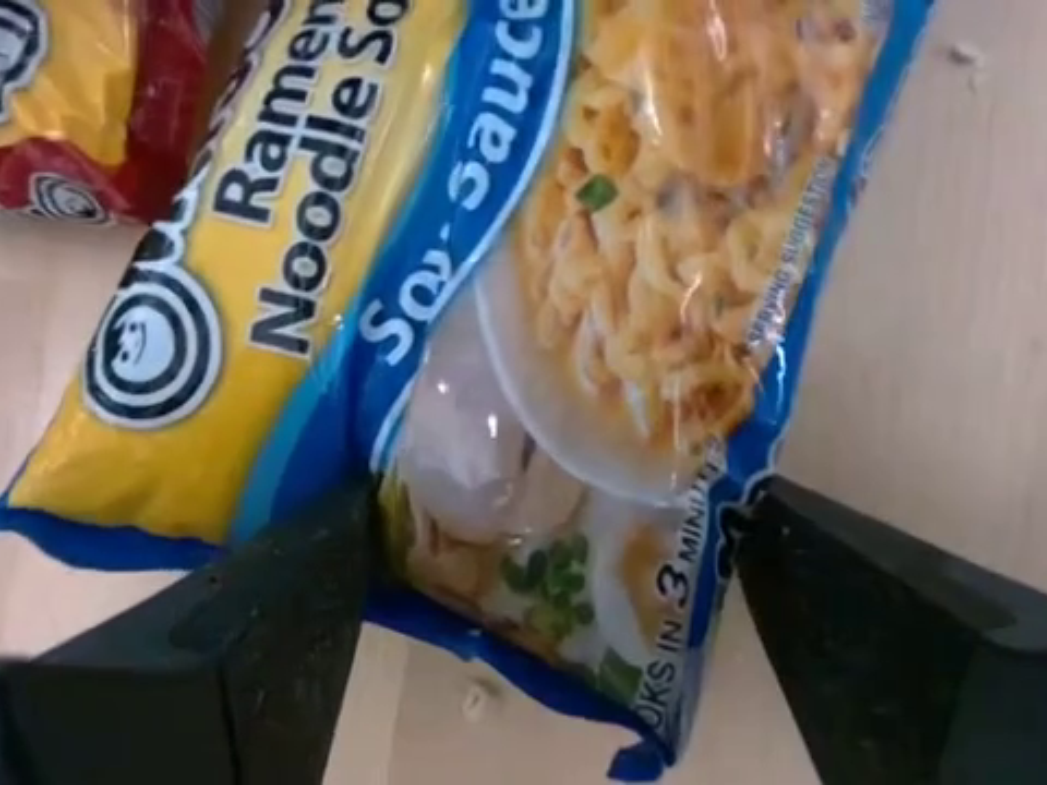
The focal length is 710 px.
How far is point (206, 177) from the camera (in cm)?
10.2
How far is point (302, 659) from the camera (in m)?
0.075
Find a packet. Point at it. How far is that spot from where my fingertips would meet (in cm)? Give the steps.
Where the fingertips would meet: pixel (551, 515), depth ≈ 10.9 cm
Packet: pixel (463, 297), depth ≈ 9.3 cm
Forward = object depth - fingertip depth = 9.3 - 10.9 = -1.6 cm
Right of the fingertips ≈ -1.3 cm
Down from the fingertips ≈ -3.1 cm
Straight-line distance = √(forward² + right² + down²) = √((-1.6)² + (-1.3)² + (-3.1)²) = 3.7 cm
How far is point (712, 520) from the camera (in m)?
0.087
